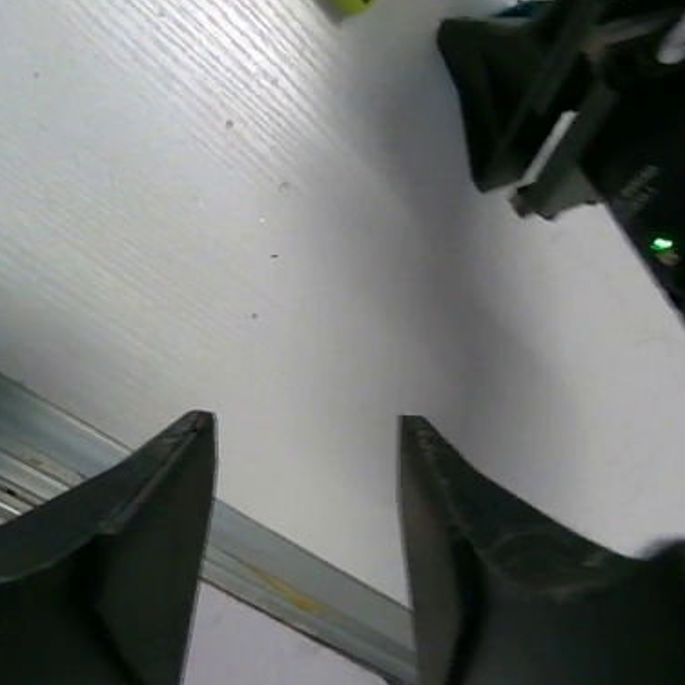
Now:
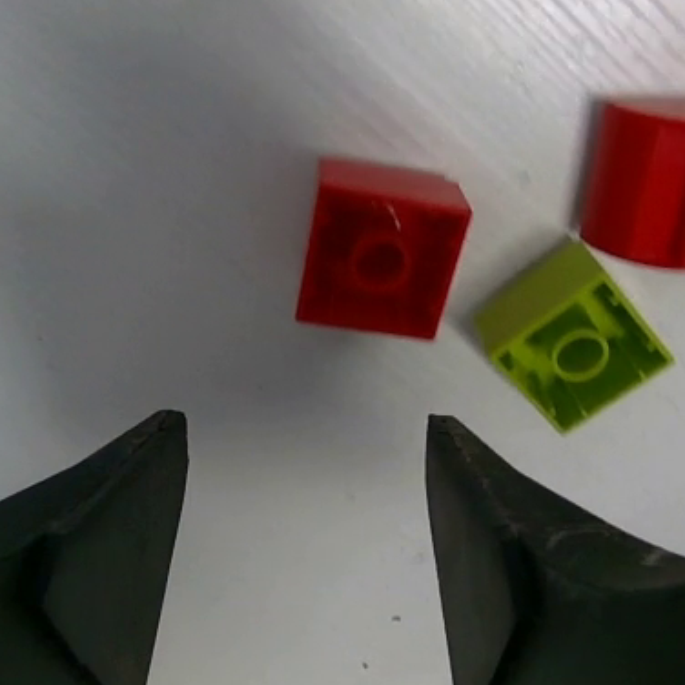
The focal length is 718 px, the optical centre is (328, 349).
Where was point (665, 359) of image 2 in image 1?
out of view
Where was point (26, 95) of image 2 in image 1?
out of view
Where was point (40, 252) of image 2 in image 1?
out of view
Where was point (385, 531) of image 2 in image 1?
[257, 158]
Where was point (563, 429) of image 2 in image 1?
[364, 5]
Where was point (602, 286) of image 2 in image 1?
out of view
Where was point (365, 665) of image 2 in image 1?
[255, 315]
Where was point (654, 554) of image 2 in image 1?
on the gripper
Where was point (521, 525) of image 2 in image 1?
on the gripper
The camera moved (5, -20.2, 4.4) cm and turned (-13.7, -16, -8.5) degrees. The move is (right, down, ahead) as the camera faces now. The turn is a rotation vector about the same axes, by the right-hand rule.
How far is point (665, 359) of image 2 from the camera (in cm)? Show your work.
Match in image 1: out of view, so can't triangulate
Depth ≈ 16.4 cm
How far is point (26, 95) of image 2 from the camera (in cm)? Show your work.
Match in image 1: out of view, so can't triangulate
Depth ≈ 15.3 cm
